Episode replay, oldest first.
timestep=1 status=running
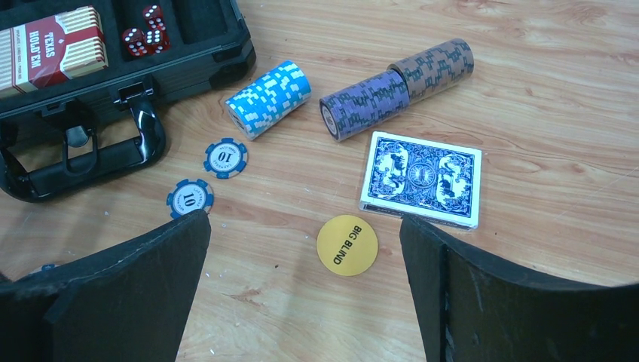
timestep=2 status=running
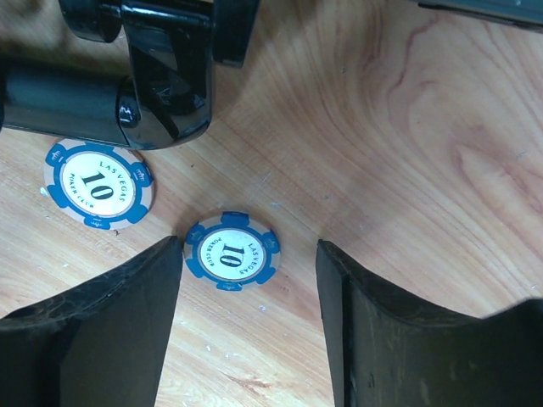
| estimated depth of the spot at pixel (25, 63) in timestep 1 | 0.260 m. |
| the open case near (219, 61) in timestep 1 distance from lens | 0.282 m. |
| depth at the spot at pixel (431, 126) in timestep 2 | 0.124 m. |
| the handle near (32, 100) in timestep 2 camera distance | 0.096 m. |
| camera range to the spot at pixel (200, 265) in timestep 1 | 0.140 m. |
